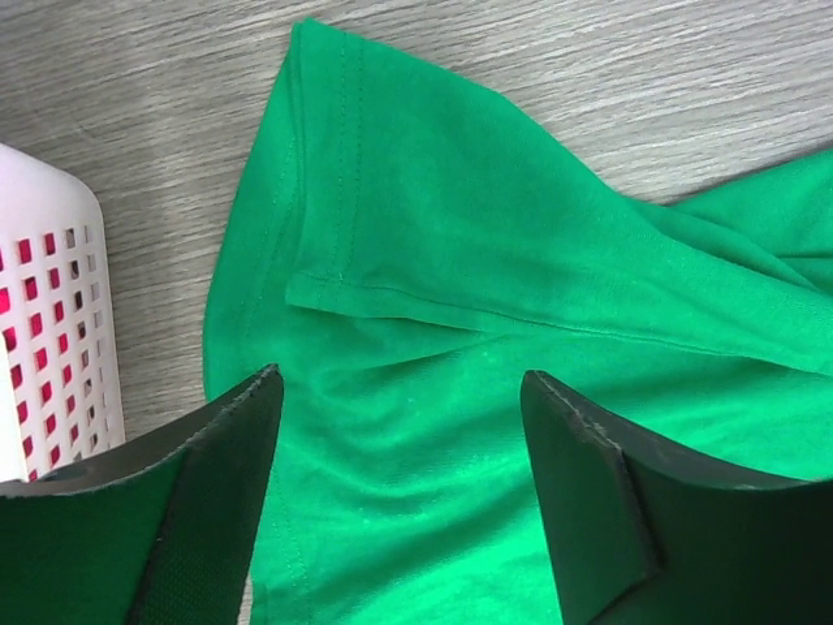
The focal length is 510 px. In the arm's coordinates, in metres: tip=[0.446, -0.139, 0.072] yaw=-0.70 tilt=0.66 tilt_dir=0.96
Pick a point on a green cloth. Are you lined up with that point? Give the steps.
Green cloth: pixel (423, 253)
Where the gripper would land if lowered vertically: (416, 335)
Error right in the picture ~ 0.003 m
Error up in the picture ~ 0.032 m
Picture right, in the arm's axes = (cos(yaw), sin(yaw)) = (cos(-0.70), sin(-0.70)) = (0.765, -0.644)
Picture up, in the arm's axes = (-sin(yaw), cos(yaw)) = (0.644, 0.765)
Move = error right * picture right + error up * picture up = 0.003 * (0.765, -0.644) + 0.032 * (0.644, 0.765) = (0.023, 0.023) m
Goal = tip + move = (0.446, -0.139) + (0.023, 0.023) = (0.469, -0.116) m
Length of the move = sqrt(0.023**2 + 0.023**2) = 0.033 m
Lined up (within 0.02 m)? 0.033 >= 0.02, so no
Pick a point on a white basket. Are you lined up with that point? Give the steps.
White basket: pixel (59, 374)
Where the gripper would land if lowered vertically: (416, 335)
Error right in the picture ~ -0.107 m
Error up in the picture ~ -0.001 m
Picture right, in the arm's axes = (cos(yaw), sin(yaw)) = (cos(-0.70), sin(-0.70)) = (0.765, -0.644)
Picture up, in the arm's axes = (-sin(yaw), cos(yaw)) = (0.644, 0.765)
Move = error right * picture right + error up * picture up = -0.107 * (0.765, -0.644) + (-0.001) * (0.644, 0.765) = (-0.082, 0.068) m
Goal = tip + move = (0.446, -0.139) + (-0.082, 0.068) = (0.364, -0.071) m
Length of the move = sqrt((-0.082)**2 + 0.068**2) = 0.107 m
Lined up (within 0.02 m)? 0.107 >= 0.02, so no
